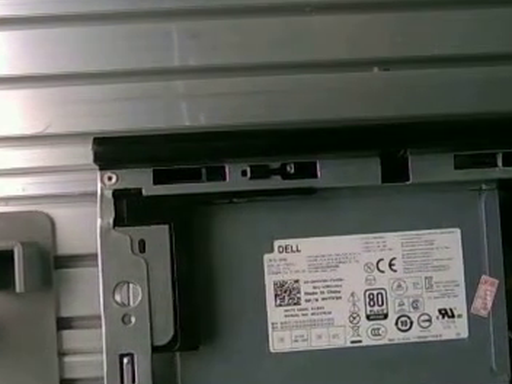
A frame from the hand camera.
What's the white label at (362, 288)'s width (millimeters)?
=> 42 mm
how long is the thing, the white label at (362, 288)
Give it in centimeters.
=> 7.8 cm
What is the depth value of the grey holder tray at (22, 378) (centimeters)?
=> 36.7 cm
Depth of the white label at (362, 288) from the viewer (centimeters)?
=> 22.0 cm
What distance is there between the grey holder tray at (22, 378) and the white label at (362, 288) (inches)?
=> 9.3 in
